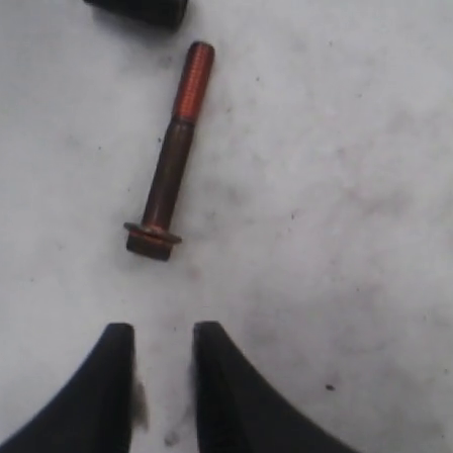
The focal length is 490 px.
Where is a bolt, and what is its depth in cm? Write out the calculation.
Pixel: (152, 240)
Opposite edges: (144, 255), (209, 79)
Size in pixels = √((209 − 144)² + (255 − 79)²) = 188 px
True size ≈ 6.6 cm
Distance from the camera = focal length × true size ÷ size in pixels = 490 × 6.6 ÷ 188 = 17.2 cm
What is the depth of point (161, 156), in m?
0.169
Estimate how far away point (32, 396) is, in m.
0.182
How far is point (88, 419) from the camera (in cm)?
7.6
